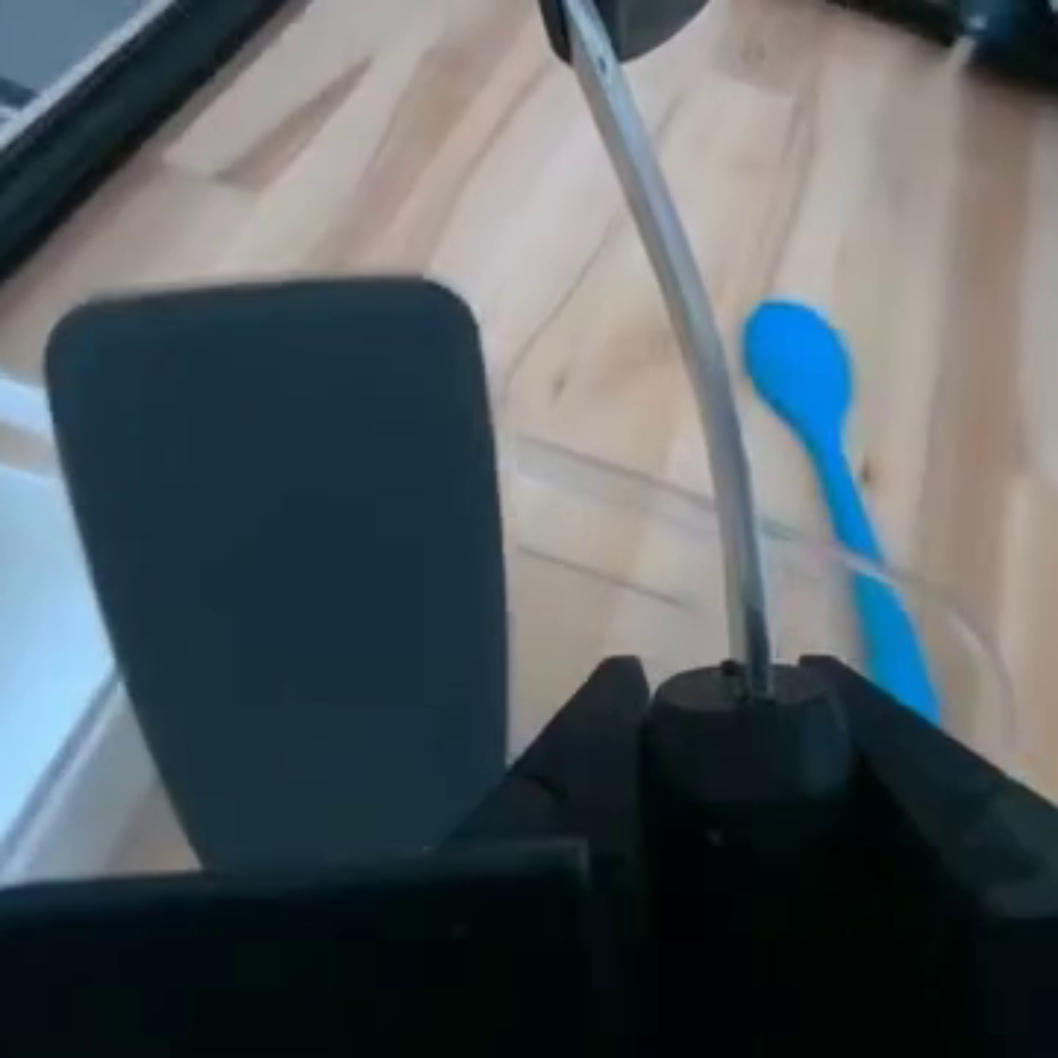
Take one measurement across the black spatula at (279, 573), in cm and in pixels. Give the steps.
Real size ≈ 7.3 cm
Edge pixels: (101, 598), (500, 544)
Apparent size = sqrt((500 - 101)^2 + (598 - 544)^2) = 403 px
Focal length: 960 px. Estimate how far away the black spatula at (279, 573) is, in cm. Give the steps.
Distance = focal length * real size / apparent size = 960 * 7.3 / 403 = 17.4 cm
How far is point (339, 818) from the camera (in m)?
0.189
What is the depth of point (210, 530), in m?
0.176
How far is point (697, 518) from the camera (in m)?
0.328
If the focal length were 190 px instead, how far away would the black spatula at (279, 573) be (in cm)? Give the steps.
Distance = focal length * real size / apparent size = 190 * 7.3 / 403 = 3.4 cm
